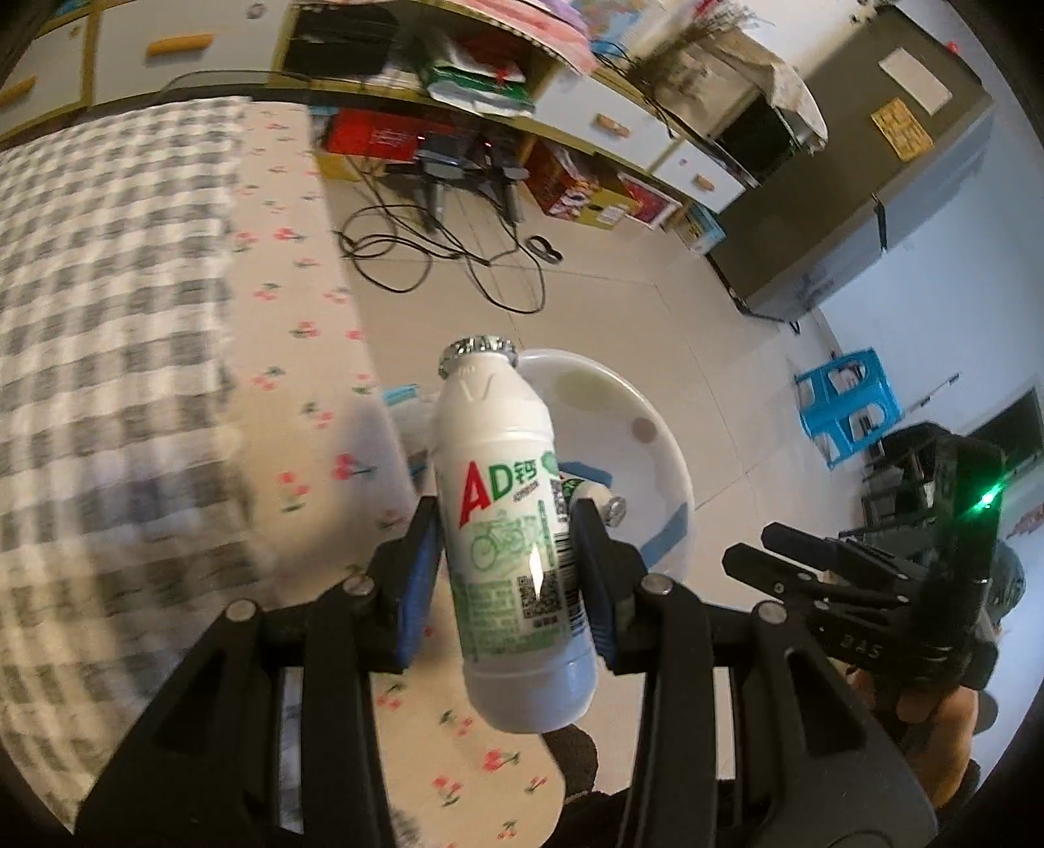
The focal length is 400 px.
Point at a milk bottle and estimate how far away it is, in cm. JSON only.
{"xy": [509, 522], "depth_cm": 9.4}
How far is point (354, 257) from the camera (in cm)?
60.4
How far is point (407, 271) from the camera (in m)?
0.648
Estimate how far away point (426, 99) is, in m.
0.605
